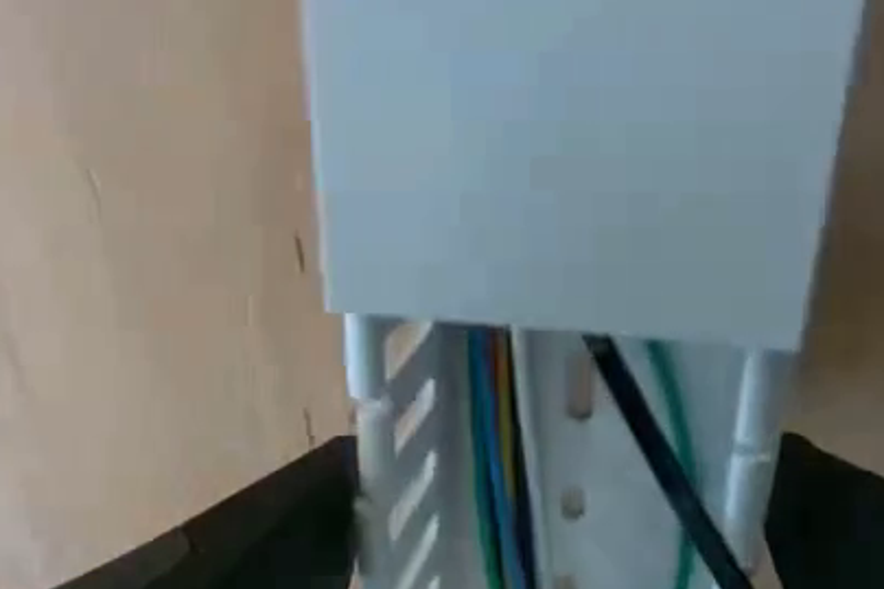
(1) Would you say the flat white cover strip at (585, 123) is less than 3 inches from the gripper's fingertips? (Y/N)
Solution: Y
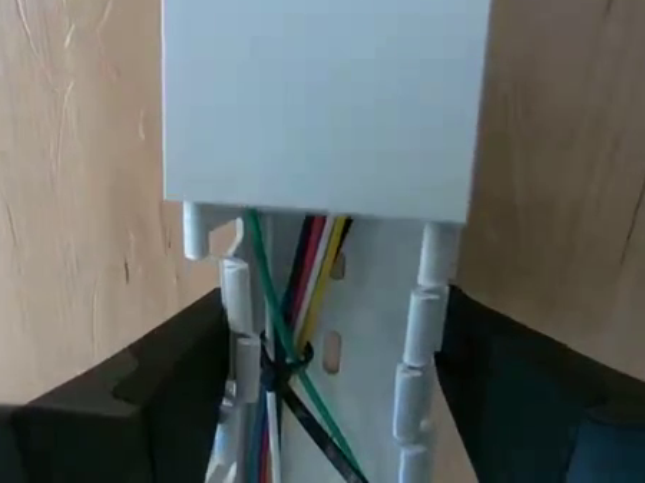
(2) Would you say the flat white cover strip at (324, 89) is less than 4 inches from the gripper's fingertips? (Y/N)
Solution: Y
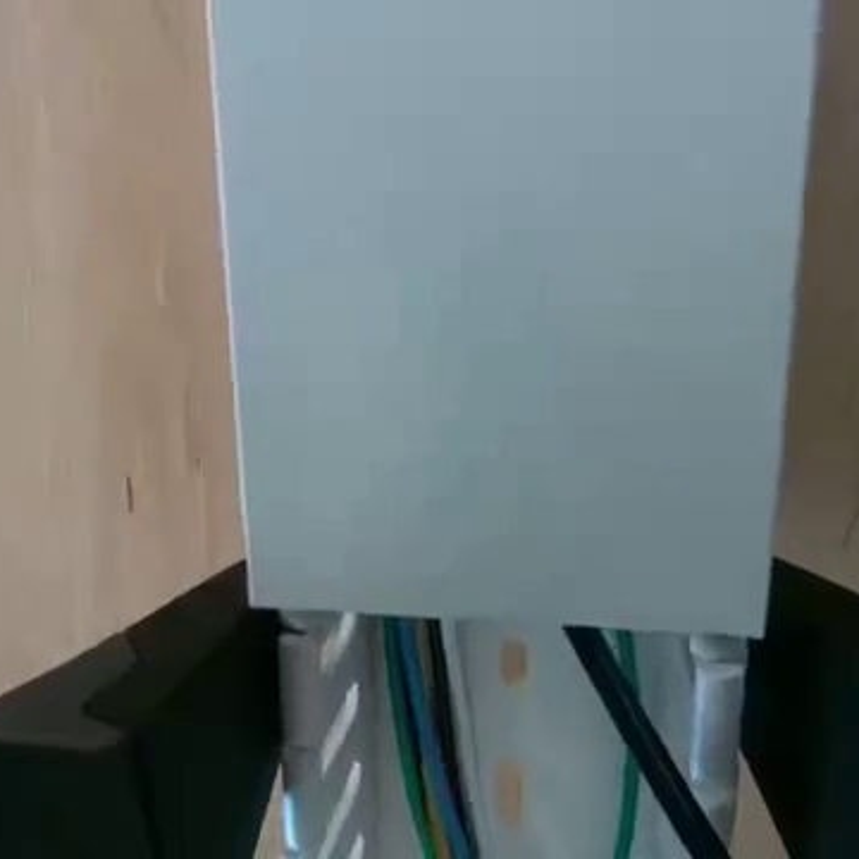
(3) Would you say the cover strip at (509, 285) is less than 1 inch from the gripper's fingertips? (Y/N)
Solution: N
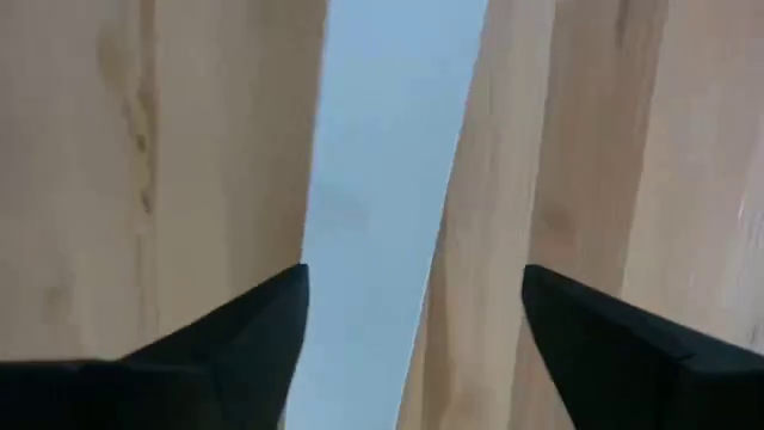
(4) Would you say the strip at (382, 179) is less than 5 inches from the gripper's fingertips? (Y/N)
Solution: Y
